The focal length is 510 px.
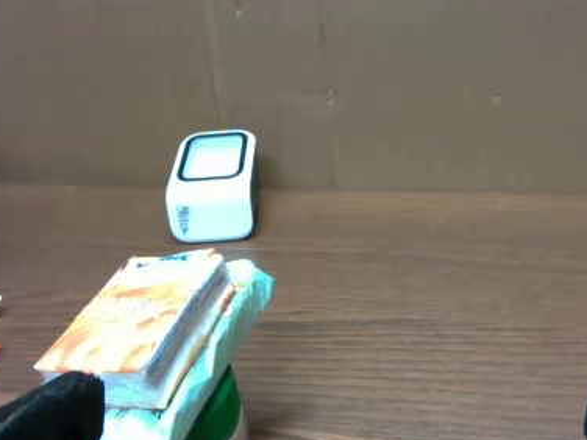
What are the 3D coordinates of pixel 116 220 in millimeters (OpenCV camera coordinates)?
(-212, 1, 640)

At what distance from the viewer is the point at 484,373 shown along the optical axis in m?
0.331

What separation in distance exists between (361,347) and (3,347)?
0.290 metres

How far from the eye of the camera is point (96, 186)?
76.0 cm

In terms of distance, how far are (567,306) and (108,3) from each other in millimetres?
608

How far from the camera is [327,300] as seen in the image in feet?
1.414

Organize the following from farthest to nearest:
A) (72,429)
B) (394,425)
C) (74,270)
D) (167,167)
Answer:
1. (167,167)
2. (74,270)
3. (394,425)
4. (72,429)

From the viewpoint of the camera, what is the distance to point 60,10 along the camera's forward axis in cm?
66.3

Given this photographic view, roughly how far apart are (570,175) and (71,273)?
1.796 ft

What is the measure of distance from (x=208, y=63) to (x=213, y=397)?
48.4cm

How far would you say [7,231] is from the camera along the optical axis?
64.8cm

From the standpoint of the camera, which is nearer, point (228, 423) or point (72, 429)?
point (72, 429)

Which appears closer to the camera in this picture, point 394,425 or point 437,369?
point 394,425

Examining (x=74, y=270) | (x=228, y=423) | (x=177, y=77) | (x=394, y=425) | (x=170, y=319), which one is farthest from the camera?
(x=177, y=77)

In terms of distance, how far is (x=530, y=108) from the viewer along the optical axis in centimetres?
52.8

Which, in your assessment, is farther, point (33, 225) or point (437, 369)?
point (33, 225)

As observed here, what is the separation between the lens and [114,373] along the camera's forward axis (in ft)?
0.637

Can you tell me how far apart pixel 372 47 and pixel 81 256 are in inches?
15.22

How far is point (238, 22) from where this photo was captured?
1.947 feet

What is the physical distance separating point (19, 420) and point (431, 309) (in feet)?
1.177

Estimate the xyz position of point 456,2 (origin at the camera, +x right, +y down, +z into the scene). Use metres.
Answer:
(0.169, -0.226, 0.506)

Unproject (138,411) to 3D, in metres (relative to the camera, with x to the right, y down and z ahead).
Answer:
(-0.059, 0.074, 0.203)

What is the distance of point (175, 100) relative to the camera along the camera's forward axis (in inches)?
26.36
